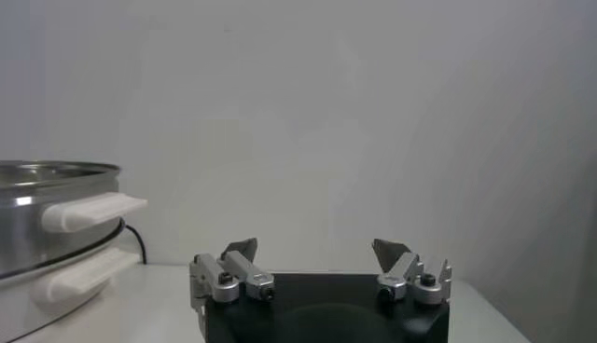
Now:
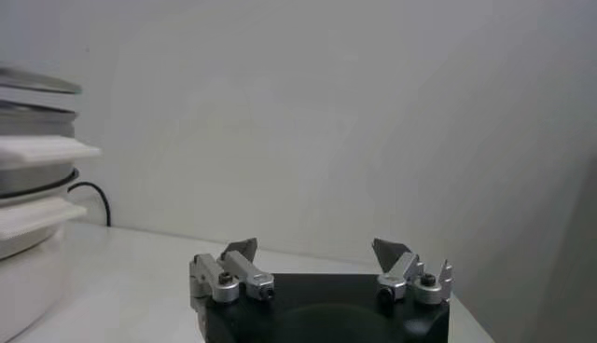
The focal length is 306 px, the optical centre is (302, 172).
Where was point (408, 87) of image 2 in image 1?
[414, 103]
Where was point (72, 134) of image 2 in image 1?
[117, 188]
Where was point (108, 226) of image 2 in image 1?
[145, 263]
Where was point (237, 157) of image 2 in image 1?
[259, 186]
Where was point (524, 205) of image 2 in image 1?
[541, 204]
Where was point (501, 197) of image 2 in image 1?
[517, 198]
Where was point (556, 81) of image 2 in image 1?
[556, 83]
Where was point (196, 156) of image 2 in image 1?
[220, 189]
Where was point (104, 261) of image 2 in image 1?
[147, 299]
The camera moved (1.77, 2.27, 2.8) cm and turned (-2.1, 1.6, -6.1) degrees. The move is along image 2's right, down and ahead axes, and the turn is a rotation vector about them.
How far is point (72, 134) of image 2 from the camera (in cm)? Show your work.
In image 1: (117, 188)
Lens distortion: small
Without the rotation = (117, 188) rotated by (2.1, -1.6, 6.1) degrees = (105, 156)
Disparity in x = 105 - 72 = 33 px
Pixels from centre = 105 - 302 = -197 px
Depth = (focal length * move right - pixels from centre * move ahead) / disparity = (306 * 1.77 - (-197) * 2.8) / 33 = (541.62 - (-551.6)) / 33 = 1093.22 / 33 = 33.1 cm
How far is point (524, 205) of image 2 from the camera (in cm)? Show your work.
In image 1: (541, 204)
Lens distortion: small
Without the rotation = (541, 204) rotated by (2.1, -1.6, 6.1) degrees = (522, 216)
Disparity in y = 216 - 205 = 11 px
Pixels from centre = 216 - 172 = 44 px
Depth = (focal length * move down - pixels from centre * move ahead) / disparity = (306 * 2.27 - 44 * 2.8) / 11 = (694.62 - 123.2) / 11 = 571.42 / 11 = 51.9 cm
